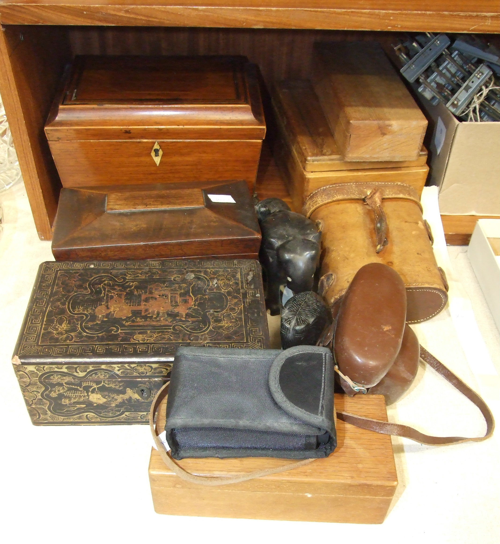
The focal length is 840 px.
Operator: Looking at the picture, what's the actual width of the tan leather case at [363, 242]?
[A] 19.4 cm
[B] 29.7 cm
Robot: A
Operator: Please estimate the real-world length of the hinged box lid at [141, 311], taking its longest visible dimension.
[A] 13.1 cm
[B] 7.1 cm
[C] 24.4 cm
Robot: C
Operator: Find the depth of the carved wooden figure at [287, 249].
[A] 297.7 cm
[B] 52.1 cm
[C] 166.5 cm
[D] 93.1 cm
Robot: D
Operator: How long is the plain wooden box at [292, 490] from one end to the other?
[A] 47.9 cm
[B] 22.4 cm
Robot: B
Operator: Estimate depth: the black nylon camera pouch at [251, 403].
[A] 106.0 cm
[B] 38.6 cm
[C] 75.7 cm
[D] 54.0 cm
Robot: C
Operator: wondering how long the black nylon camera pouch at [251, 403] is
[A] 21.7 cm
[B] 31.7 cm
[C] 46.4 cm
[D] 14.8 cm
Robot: D
